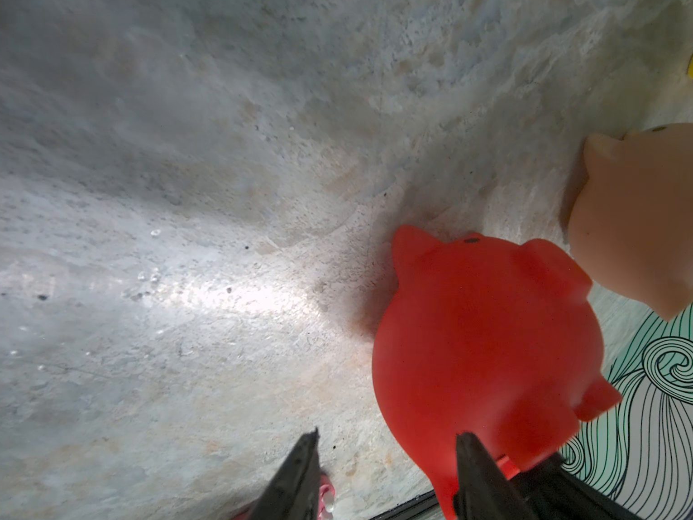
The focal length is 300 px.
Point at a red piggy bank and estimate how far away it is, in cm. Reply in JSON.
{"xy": [488, 353], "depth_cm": 11.9}
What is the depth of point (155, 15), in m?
0.085
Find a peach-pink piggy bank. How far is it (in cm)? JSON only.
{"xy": [678, 208], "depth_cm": 18.2}
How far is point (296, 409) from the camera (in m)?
0.187
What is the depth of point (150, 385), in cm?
13.2
